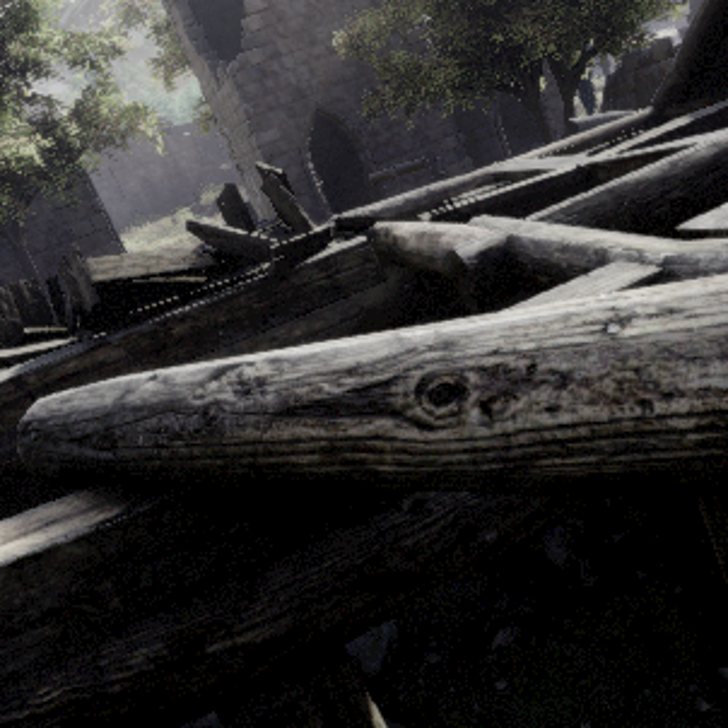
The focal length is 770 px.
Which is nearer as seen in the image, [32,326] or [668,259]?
[668,259]

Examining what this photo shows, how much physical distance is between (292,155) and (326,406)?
21.7 meters

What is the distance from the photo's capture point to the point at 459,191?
29.9 feet

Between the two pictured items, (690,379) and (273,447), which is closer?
(690,379)

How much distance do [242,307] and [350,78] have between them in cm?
1797

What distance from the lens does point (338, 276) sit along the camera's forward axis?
6.86m

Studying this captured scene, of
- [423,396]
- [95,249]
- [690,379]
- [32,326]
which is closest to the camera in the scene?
[690,379]

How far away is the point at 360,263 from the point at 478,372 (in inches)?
210

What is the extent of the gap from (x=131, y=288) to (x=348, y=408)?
5.43m

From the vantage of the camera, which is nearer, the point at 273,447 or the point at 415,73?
the point at 273,447

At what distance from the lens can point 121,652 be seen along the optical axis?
2763mm

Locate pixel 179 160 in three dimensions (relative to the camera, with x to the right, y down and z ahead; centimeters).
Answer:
(-1273, -1433, 5550)

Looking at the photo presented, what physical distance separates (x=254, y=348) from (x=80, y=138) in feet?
38.1

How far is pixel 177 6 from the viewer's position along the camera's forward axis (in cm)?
2486

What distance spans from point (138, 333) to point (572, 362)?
18.1ft

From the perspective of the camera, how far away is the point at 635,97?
16.3 metres

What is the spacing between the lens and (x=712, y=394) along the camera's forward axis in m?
1.28

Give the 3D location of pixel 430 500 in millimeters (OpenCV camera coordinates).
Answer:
(264, 522, 2950)

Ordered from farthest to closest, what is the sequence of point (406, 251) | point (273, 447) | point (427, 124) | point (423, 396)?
point (427, 124)
point (406, 251)
point (273, 447)
point (423, 396)

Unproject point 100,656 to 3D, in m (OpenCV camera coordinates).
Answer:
(-0.90, 1.01, 2.76)

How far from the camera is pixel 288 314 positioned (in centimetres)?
681

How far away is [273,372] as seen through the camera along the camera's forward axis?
7.36 ft

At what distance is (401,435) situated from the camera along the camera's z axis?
180 cm
